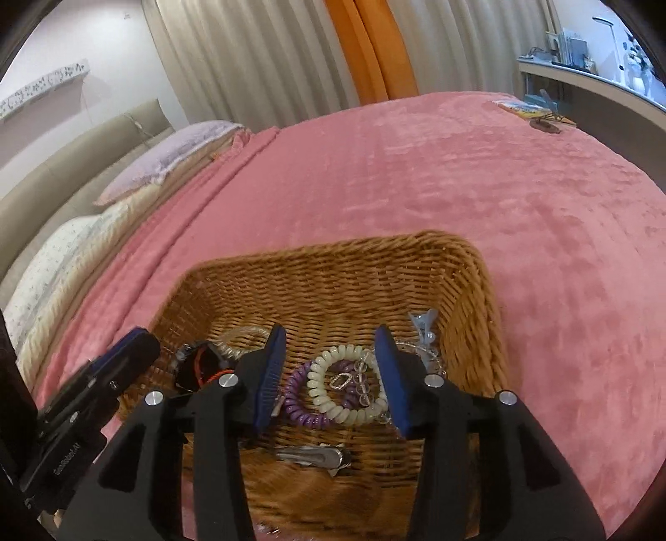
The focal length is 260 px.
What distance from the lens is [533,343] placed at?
0.466ft

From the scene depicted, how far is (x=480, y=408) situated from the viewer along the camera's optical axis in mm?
63

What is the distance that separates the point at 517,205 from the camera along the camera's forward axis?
24.8 centimetres

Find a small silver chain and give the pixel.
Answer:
[339,380]

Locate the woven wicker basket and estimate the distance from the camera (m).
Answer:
(479, 291), 0.126 m

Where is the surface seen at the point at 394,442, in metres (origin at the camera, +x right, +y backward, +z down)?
(0.038, -0.128, 0.105)

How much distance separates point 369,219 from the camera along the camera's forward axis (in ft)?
1.04

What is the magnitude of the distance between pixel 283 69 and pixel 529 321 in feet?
6.39

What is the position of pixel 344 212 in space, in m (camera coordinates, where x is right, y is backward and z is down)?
(0.017, -0.347, -0.079)

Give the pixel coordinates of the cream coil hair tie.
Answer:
(346, 412)

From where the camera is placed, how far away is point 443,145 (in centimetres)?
43.5

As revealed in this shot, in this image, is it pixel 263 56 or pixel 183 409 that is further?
pixel 263 56

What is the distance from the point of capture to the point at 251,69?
4.493 feet

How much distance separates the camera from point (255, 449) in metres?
0.14

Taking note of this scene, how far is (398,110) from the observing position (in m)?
0.77

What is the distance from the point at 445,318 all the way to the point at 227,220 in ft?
1.46

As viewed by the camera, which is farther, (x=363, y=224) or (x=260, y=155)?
(x=260, y=155)

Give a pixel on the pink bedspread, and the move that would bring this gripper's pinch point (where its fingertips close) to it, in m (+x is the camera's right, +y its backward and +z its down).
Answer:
(458, 167), offset (0.201, -0.223, -0.202)

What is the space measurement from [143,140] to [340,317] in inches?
65.25

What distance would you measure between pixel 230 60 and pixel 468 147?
6.242ft
